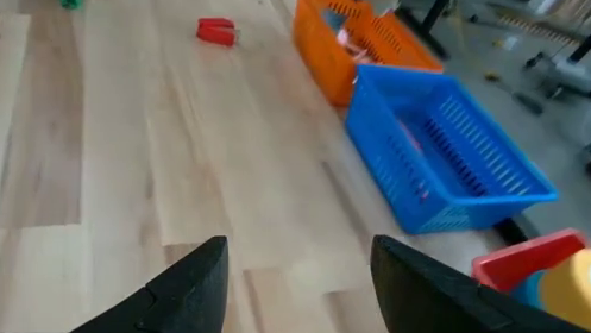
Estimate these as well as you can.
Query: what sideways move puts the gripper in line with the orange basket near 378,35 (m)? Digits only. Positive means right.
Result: +0.12
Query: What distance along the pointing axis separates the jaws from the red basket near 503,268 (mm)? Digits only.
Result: 104
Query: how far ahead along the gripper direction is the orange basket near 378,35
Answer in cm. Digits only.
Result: 39
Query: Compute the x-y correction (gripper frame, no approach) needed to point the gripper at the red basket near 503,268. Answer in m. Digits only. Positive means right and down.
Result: [+0.13, +0.07]
